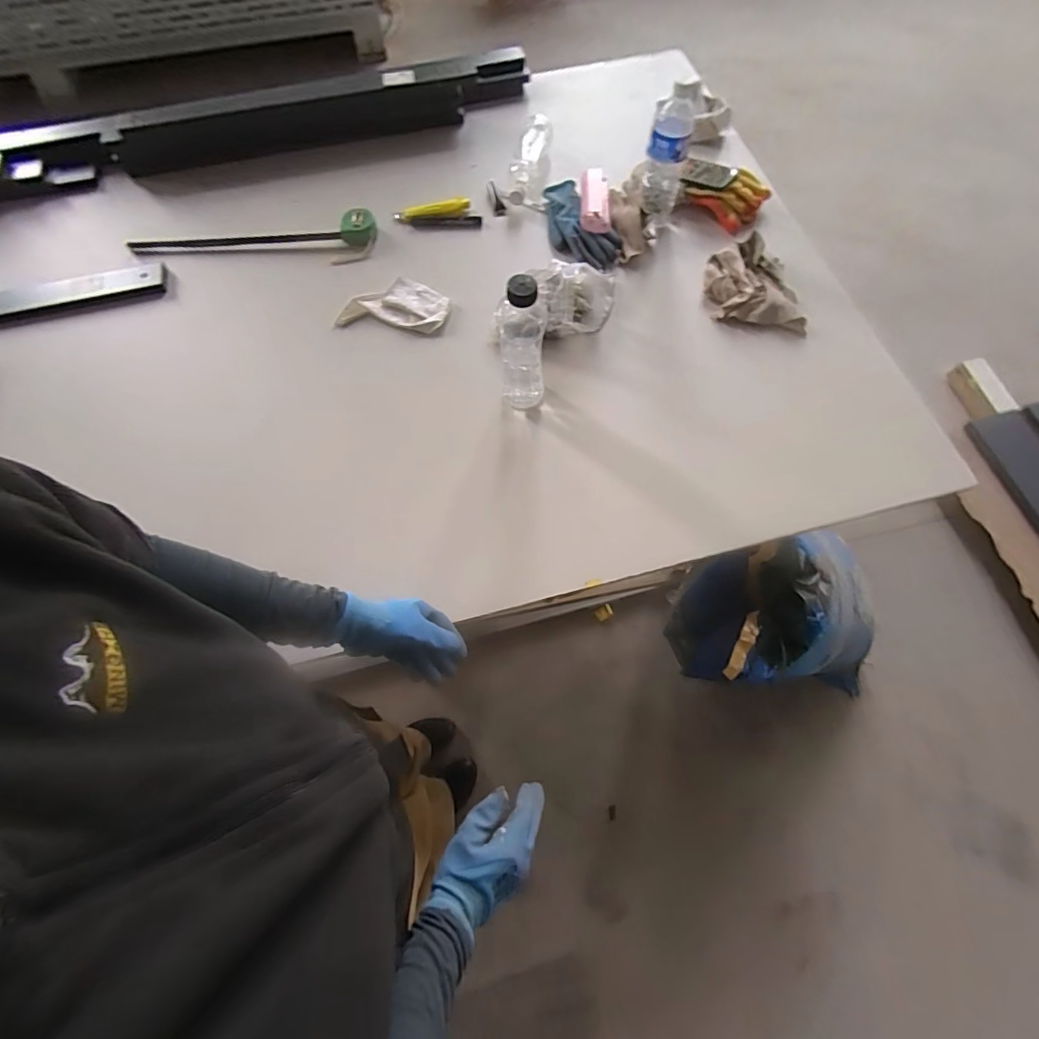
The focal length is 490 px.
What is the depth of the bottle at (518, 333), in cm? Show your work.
Endpoints: (520, 273), (520, 411)
Physical size ≈ 20.2 cm
Apparent size = 411 − 273 = 138 px
Distance from the camera = focal length × physical size / apparent size = 490 × 20.2 / 138 = 71.7 cm
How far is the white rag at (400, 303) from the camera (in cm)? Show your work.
Endpoints: (347, 302), (451, 311)
Physical size ≈ 18.9 cm
Apparent size = √((451 − 347)² + (311 − 302)²) = 104 px
Distance from the camera = focal length × physical size / apparent size = 490 × 18.9 / 104 = 89.0 cm
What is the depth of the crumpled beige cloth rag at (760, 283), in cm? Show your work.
Endpoints: (754, 230), (754, 327)
Physical size ≈ 17.3 cm
Apparent size = 327 − 230 = 97 px
Distance from the camera = focal length × physical size / apparent size = 490 × 17.3 / 97 = 87.4 cm
